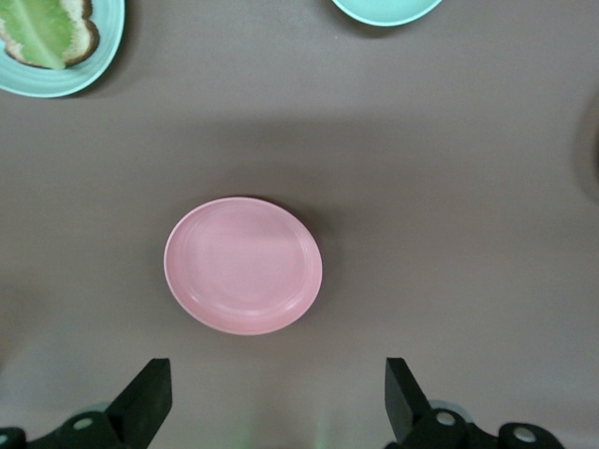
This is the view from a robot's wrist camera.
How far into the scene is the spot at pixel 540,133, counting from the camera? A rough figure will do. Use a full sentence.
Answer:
The distance from the camera to the spot at pixel 540,133 comes out to 16 inches.
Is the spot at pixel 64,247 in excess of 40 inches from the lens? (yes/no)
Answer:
No
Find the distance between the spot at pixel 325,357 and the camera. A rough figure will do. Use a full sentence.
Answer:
In this image, the depth of the spot at pixel 325,357 is roughly 22 inches.
